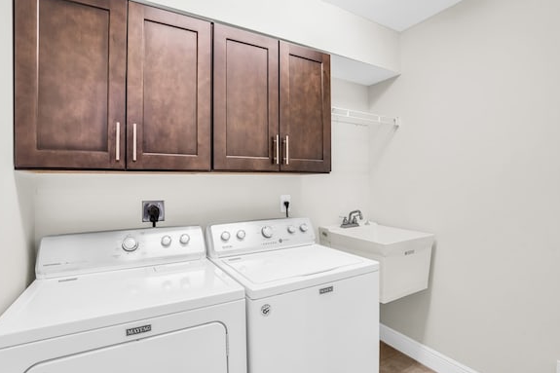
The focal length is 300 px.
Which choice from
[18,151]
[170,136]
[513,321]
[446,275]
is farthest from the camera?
[446,275]

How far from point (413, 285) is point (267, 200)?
1.17 metres

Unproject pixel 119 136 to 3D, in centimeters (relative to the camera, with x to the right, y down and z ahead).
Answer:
(-70, -22, 130)

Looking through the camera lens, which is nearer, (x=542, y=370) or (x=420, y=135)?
(x=542, y=370)

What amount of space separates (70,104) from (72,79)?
105mm

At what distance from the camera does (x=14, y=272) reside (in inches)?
45.9

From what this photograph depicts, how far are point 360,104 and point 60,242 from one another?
2373mm

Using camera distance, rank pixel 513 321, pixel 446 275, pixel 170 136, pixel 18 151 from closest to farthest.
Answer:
1. pixel 18 151
2. pixel 170 136
3. pixel 513 321
4. pixel 446 275

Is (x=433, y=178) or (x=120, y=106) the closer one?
(x=120, y=106)

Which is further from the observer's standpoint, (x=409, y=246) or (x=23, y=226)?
(x=409, y=246)

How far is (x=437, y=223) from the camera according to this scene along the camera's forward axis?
2.14 m

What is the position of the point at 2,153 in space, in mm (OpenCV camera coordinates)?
(-986, -118, 1067)

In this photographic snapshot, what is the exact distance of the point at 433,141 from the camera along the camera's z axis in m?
2.15

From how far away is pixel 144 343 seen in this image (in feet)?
3.33

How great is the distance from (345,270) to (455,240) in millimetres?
1070

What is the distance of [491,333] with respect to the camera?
1.84 metres

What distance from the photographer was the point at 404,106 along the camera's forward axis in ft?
7.74

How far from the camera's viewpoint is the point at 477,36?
1.87m

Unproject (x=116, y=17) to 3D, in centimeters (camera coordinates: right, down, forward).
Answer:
(-72, -74, 130)

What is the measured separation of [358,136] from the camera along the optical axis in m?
2.62

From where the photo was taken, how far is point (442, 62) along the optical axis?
208cm

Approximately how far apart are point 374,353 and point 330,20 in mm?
2047

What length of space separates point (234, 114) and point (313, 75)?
617 millimetres
